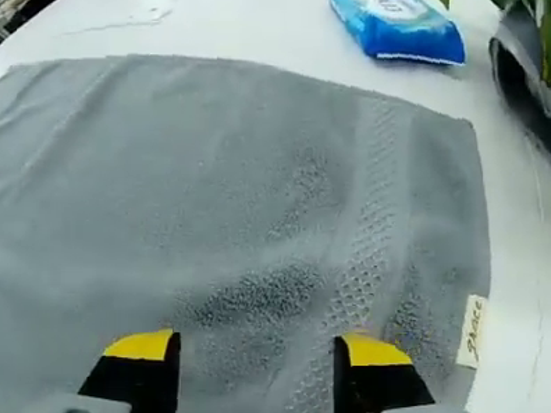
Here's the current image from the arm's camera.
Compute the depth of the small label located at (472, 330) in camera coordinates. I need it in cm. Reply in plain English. From the viewpoint of this photo, the small label located at (472, 330) is 12.3 cm away.
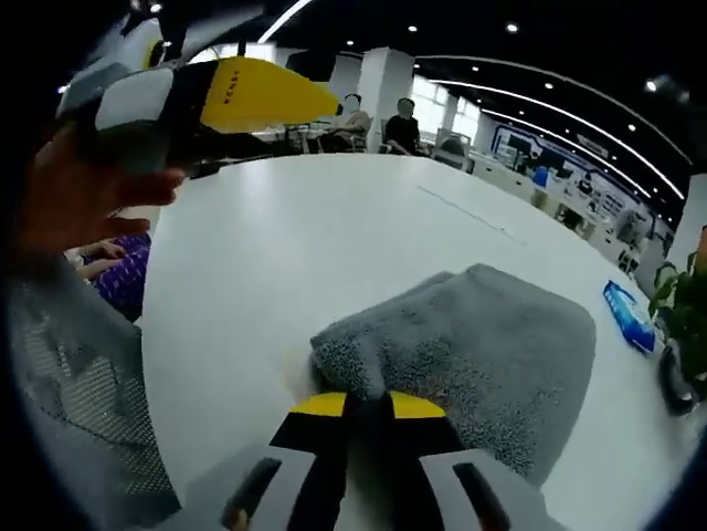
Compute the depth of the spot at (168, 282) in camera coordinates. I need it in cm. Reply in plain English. From the viewpoint of this photo, the spot at (168, 282) is 18.4 cm away.
